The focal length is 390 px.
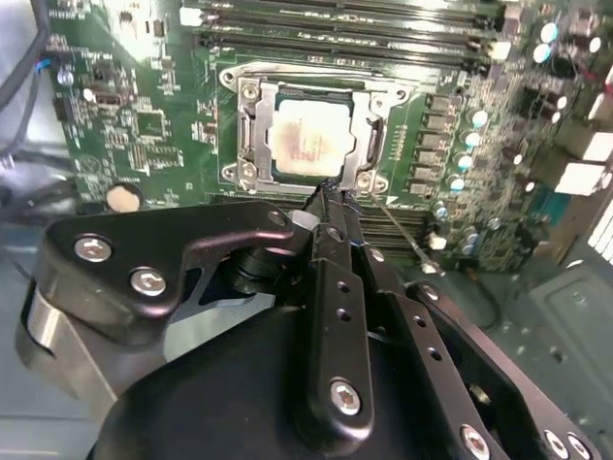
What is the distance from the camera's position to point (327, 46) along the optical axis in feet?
0.64

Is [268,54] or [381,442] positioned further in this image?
[268,54]

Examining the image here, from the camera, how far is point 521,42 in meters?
0.20

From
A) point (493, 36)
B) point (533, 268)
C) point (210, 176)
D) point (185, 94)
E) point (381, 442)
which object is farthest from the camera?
point (533, 268)

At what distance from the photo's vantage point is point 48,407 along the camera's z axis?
0.16m

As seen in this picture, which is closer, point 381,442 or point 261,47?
point 381,442

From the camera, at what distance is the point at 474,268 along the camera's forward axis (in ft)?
0.91

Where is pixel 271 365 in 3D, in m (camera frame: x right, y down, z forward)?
(-0.006, 0.025, 0.070)

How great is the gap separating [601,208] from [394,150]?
0.388ft

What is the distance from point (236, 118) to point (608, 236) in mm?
214

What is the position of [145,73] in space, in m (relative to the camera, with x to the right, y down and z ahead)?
(-0.086, -0.084, 0.203)

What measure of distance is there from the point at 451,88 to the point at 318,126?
75mm

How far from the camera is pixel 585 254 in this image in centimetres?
22.1

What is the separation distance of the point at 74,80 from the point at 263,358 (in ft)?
0.68

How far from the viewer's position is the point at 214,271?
0.11 metres

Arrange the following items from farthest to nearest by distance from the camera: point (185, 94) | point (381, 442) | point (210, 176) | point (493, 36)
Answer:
point (210, 176), point (185, 94), point (493, 36), point (381, 442)

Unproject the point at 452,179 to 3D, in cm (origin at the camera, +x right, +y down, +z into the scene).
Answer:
(8.9, -3.1, 23.4)

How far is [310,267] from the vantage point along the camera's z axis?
10.0cm

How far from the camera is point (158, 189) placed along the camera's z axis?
241 millimetres

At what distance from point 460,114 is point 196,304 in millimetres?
187

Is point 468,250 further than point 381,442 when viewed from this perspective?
Yes

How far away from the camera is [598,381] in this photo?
177mm

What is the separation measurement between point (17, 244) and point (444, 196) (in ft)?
0.94
